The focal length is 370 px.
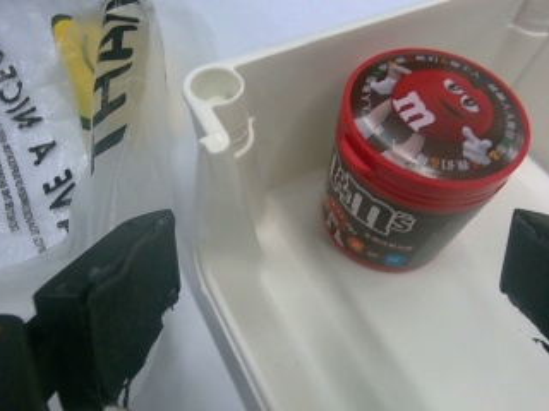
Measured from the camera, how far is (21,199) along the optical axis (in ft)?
0.621

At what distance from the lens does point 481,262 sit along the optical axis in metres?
0.171

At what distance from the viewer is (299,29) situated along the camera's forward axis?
0.265m

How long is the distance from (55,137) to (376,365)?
0.645 feet

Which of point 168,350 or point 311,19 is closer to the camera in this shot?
point 168,350

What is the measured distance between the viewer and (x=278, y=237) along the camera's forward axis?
7.01 inches

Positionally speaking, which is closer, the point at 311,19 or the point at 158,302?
the point at 158,302

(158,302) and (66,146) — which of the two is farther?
(66,146)

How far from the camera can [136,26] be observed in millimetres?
177

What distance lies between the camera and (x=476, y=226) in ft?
0.595

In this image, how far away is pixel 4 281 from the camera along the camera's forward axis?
0.545ft

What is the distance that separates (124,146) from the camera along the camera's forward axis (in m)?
0.140

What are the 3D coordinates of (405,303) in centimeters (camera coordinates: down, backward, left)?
(4.4, -16.2, -5.9)

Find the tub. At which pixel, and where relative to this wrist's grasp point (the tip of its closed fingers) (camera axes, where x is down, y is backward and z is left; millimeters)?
(424, 161), offset (-20, 1, -27)

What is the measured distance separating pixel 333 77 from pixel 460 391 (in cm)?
13.7

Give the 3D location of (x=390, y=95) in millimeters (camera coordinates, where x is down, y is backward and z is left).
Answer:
(-37, -123, -39)

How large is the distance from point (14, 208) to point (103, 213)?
98mm

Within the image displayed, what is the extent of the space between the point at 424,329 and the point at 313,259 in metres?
0.057
